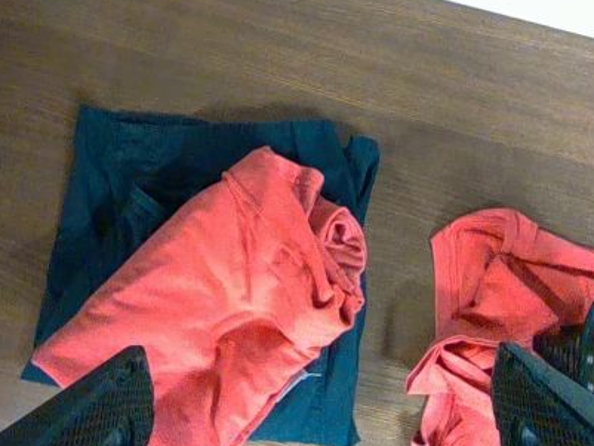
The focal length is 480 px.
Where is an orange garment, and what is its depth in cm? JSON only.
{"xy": [233, 295], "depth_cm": 39.1}
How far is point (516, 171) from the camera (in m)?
0.492
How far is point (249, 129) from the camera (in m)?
0.465
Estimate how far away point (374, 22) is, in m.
0.522
